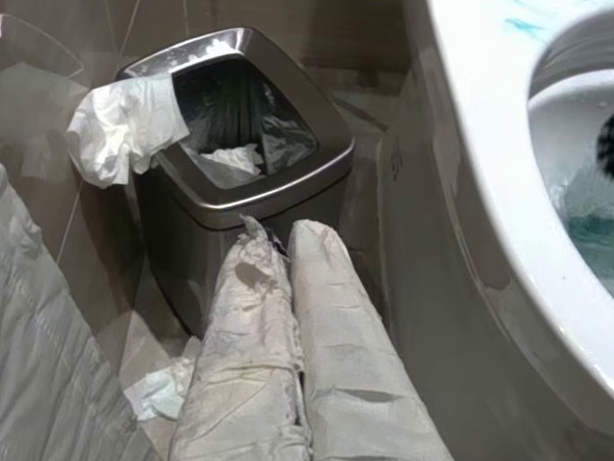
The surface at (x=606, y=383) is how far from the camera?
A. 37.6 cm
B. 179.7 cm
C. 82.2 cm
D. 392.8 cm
A

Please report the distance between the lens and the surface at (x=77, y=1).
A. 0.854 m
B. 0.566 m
B

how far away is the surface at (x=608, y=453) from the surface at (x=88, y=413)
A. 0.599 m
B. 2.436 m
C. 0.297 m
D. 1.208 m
C

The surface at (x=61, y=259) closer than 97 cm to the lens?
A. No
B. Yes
B

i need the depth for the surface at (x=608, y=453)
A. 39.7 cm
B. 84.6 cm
A

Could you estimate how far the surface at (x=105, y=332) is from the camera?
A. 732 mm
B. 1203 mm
A

